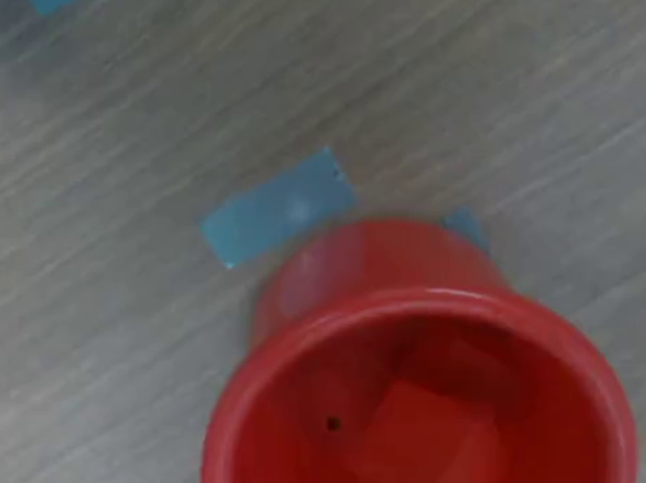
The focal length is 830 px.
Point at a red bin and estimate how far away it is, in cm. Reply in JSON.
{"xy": [410, 403], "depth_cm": 25.2}
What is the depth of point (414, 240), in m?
0.216
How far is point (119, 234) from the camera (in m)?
0.238
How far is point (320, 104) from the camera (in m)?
0.225
